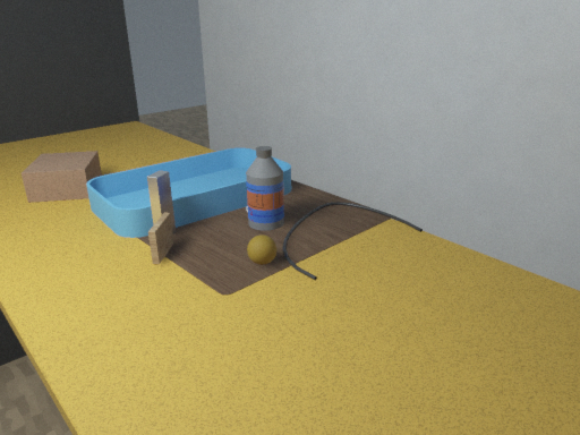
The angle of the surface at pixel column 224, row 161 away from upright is 0 degrees.
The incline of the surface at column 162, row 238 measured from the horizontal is 90 degrees.
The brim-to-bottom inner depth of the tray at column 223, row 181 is 5.0 cm.
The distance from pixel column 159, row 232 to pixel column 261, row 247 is 17.4 cm.
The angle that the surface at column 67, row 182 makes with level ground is 90 degrees.
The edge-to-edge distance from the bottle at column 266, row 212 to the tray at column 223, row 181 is 5.9 cm.
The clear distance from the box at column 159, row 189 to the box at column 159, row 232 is 1.2 cm.
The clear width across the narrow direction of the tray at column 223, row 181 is 21.8 cm.
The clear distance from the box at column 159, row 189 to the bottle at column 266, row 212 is 13.9 cm.
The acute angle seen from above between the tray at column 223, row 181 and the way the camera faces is 52 degrees.
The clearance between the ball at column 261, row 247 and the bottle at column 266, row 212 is 10.0 cm.
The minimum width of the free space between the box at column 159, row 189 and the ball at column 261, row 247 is 17.8 cm.
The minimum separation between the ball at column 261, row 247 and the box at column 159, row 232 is 14.6 cm.
